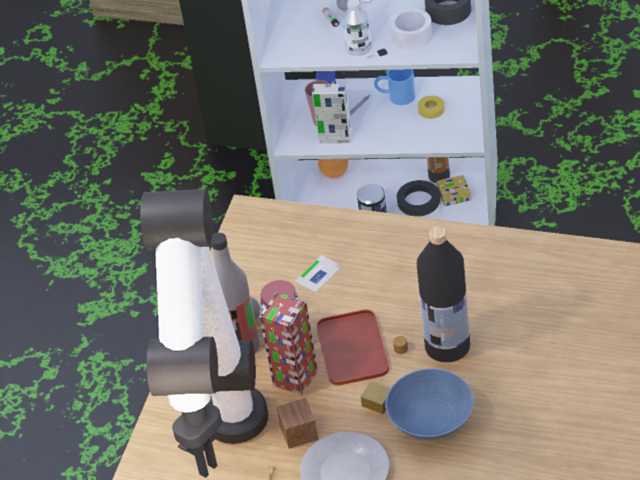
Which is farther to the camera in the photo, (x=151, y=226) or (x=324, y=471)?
(x=324, y=471)

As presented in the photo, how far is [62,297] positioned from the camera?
16.557 feet

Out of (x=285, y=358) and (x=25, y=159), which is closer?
(x=285, y=358)

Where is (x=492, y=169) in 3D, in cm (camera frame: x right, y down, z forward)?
(44.7, -18.3, 495.1)

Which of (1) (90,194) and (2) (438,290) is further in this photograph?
(1) (90,194)

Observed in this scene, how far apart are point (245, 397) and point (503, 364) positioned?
50.0 cm

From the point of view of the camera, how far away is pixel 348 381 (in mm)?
3632

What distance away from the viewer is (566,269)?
3.78m

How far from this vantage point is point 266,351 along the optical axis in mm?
3581

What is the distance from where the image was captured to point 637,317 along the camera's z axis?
144.71 inches

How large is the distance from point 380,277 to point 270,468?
0.51 meters

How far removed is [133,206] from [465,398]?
1.93 meters

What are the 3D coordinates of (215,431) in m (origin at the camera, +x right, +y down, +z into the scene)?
(-0.173, 0.317, 3.165)

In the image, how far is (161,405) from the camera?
11.968 feet

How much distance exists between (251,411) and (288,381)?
0.10 meters

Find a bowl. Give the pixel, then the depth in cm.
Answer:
(429,403), 357.6 cm

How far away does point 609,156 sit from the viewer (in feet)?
17.06

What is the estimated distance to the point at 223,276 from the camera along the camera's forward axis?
3561 mm
